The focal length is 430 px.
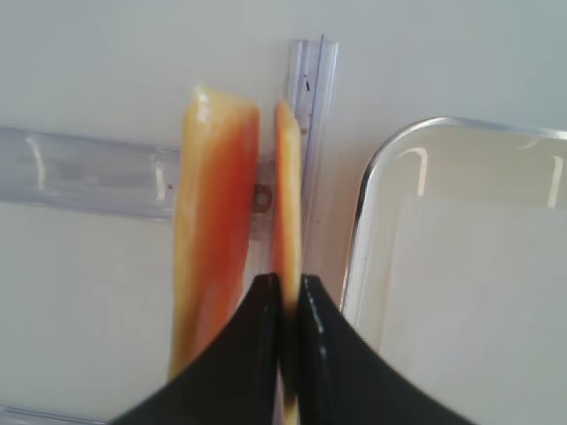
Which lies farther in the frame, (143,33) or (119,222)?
(119,222)

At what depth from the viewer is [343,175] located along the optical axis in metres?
0.194

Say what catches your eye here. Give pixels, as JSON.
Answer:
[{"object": "upright cheese slice", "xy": [286, 176]}]

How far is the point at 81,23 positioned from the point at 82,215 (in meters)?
0.086

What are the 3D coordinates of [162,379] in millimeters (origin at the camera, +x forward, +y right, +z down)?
(225, -63, 95)

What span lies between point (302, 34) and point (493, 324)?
15.9 cm

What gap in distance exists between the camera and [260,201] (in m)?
0.193

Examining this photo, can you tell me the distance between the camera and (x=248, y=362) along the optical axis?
0.075 meters

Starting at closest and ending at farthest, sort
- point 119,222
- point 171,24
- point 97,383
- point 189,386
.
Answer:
point 189,386 < point 171,24 < point 119,222 < point 97,383

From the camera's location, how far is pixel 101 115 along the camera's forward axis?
196 mm

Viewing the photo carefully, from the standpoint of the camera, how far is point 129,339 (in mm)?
220

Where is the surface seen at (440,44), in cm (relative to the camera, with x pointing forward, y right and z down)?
(17.9, 6.4, -6.1)

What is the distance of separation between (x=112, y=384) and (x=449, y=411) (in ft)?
0.695

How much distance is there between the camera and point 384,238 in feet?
0.654

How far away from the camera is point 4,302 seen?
0.724 ft

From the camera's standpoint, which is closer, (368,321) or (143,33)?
(143,33)

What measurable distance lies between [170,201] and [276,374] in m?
0.120

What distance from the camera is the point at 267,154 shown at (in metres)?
0.190
